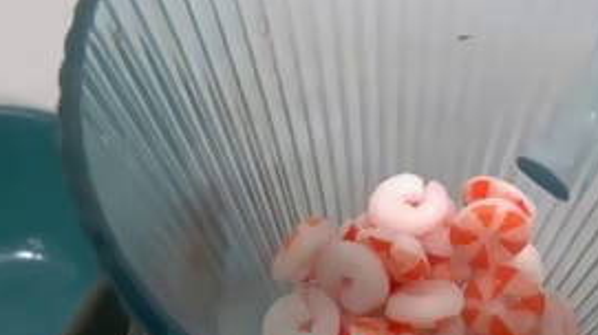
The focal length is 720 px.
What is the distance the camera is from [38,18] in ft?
1.201

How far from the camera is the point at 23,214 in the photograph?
0.375 metres

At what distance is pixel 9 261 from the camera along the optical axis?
382 mm

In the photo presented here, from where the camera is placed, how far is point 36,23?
1.209 feet

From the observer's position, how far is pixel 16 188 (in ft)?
1.217

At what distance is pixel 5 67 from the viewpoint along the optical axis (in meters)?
0.394

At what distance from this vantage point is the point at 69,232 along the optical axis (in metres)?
0.377

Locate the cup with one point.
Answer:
(336, 100)
